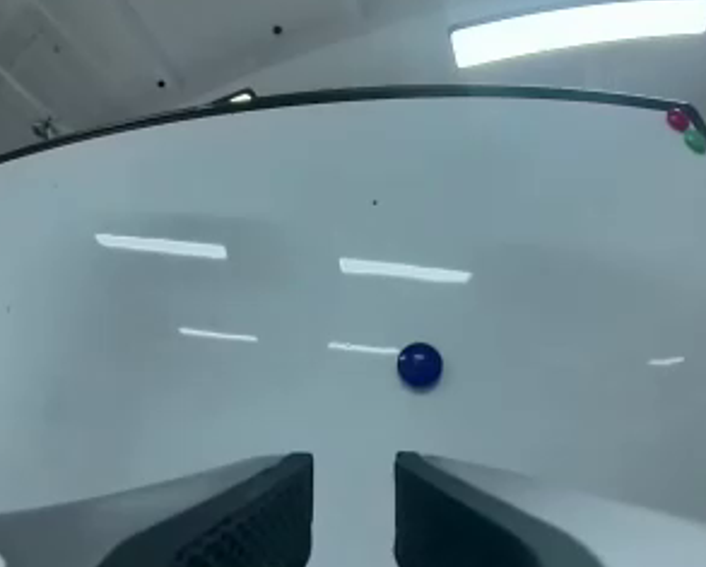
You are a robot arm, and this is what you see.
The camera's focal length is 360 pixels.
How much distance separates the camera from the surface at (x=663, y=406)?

About 20.4 centimetres

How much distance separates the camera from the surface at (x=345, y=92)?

About 37.2 centimetres

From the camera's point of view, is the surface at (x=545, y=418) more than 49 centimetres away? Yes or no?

No

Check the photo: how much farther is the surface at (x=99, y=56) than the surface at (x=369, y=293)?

About 183.2 centimetres

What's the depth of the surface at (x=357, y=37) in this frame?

About 201.8 centimetres

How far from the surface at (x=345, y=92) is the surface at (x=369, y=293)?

About 24.2 centimetres

